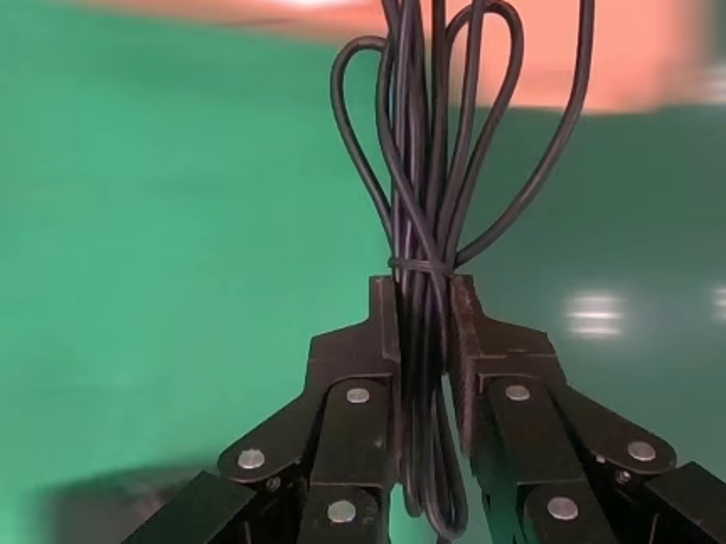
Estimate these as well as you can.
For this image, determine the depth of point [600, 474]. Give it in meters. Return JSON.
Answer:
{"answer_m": 0.099}
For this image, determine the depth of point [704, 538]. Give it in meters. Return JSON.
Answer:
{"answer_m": 0.084}
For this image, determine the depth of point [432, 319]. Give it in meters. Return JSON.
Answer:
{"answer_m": 0.148}
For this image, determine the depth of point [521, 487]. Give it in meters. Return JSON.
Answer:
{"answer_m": 0.091}
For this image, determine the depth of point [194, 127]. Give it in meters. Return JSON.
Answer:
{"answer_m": 0.379}
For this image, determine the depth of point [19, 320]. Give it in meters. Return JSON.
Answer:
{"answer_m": 0.332}
